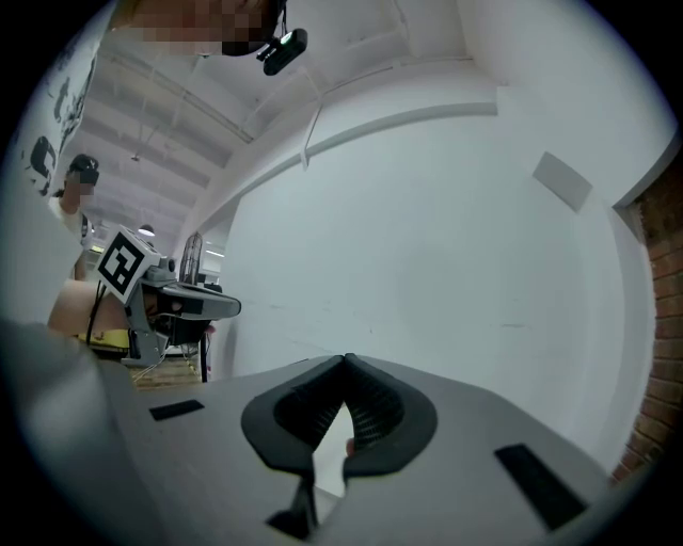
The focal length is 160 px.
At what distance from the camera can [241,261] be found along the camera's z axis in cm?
124.1

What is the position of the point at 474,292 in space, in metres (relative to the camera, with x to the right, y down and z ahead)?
(0.441, 0.067, 0.449)

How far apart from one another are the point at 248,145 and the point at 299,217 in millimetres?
2677

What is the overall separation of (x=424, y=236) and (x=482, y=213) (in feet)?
0.833

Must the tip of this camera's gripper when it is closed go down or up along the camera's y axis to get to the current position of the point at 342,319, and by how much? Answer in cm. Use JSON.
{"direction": "down", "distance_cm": 14.6}

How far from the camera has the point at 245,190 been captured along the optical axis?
1.558 metres

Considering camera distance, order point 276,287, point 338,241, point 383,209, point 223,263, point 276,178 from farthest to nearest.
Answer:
point 223,263 → point 276,178 → point 276,287 → point 338,241 → point 383,209

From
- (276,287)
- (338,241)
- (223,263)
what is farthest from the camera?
(223,263)

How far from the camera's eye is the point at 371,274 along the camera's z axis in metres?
0.647

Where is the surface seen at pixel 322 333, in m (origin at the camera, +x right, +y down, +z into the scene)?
(-0.089, 0.275, 0.699)

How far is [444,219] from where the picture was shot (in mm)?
549

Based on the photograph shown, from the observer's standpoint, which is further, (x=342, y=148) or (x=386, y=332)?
(x=342, y=148)

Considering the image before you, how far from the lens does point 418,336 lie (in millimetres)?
508

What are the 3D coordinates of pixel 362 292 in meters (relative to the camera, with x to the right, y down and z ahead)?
(0.081, 0.082, 0.650)

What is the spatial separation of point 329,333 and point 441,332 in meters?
0.449

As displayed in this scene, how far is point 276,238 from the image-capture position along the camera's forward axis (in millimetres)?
1041

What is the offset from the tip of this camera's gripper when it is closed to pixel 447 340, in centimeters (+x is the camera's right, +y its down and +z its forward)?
(35.8, 17.4, 35.2)

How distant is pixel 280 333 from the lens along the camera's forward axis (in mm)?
840

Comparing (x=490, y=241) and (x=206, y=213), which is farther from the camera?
(x=206, y=213)

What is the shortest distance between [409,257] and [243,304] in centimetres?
116.2

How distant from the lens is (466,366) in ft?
1.329

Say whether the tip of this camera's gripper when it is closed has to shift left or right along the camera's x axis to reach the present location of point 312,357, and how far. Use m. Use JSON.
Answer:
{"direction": "left", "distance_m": 0.136}

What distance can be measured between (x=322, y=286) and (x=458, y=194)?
720mm

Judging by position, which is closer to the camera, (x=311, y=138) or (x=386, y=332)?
(x=386, y=332)

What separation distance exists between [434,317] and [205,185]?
5.333 m

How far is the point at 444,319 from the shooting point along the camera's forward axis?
480 mm

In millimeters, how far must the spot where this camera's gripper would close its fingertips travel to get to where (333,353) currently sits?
623
